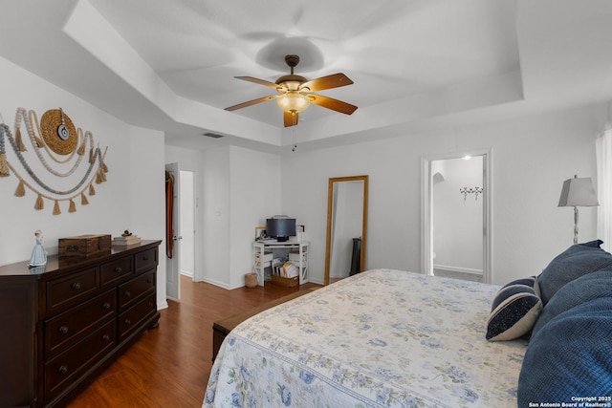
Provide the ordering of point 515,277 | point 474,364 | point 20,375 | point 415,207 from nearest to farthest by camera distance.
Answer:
1. point 474,364
2. point 20,375
3. point 515,277
4. point 415,207

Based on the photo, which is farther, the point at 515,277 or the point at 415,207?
the point at 415,207

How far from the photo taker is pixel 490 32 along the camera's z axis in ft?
7.06

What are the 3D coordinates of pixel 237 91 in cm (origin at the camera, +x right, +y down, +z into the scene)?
(-76, -125, 323)

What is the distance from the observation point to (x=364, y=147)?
14.8 feet

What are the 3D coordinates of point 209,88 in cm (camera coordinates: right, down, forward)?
(-104, -126, 316)

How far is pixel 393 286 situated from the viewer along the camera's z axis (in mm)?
2348

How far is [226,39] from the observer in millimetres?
2260

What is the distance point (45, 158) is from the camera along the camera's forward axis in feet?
7.72

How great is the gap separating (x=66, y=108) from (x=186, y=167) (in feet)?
7.99

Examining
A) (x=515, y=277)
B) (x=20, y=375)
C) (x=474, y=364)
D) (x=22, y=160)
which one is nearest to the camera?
(x=474, y=364)

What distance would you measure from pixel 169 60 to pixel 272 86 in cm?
101

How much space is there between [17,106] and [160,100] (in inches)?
42.7

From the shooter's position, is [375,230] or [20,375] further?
[375,230]

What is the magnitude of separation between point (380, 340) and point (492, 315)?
0.57 meters

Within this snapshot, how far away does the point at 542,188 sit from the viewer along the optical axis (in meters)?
3.16

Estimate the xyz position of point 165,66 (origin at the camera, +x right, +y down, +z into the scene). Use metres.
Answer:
(-1.28, -1.26, 2.67)

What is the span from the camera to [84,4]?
1.82 meters

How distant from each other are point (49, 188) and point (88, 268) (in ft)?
2.71

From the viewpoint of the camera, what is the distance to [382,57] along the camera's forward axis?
2.53m

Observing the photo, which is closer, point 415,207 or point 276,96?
point 276,96

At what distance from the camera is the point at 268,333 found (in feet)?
4.80

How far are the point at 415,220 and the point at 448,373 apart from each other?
305 centimetres
